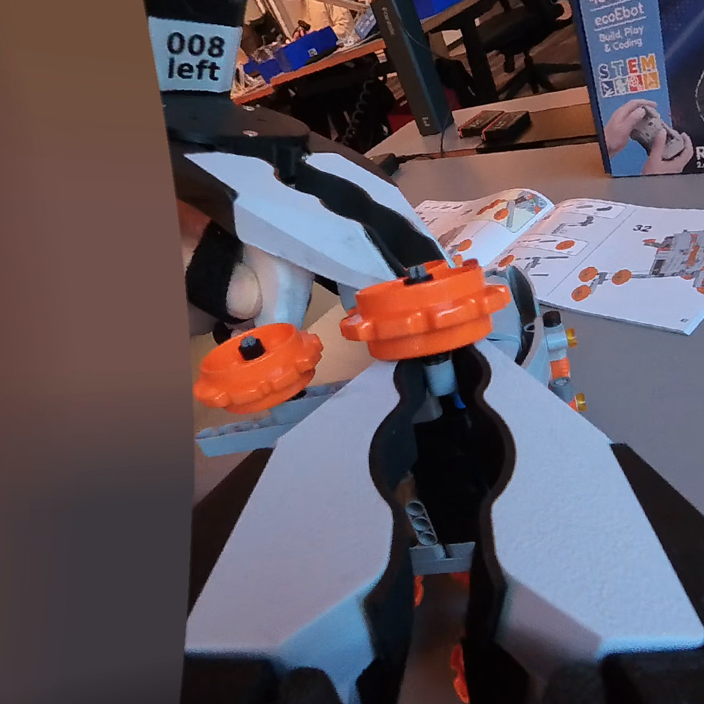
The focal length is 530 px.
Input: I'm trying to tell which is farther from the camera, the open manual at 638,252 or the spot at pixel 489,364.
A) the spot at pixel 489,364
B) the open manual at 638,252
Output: B) the open manual at 638,252
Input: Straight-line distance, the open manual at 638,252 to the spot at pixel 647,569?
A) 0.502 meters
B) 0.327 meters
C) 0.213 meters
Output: B) 0.327 meters
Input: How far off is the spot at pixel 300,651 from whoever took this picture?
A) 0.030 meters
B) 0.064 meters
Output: B) 0.064 meters
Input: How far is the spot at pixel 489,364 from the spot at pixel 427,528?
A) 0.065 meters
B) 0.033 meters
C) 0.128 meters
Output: A) 0.065 meters
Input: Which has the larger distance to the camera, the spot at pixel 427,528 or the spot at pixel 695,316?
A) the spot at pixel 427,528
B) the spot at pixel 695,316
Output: B) the spot at pixel 695,316
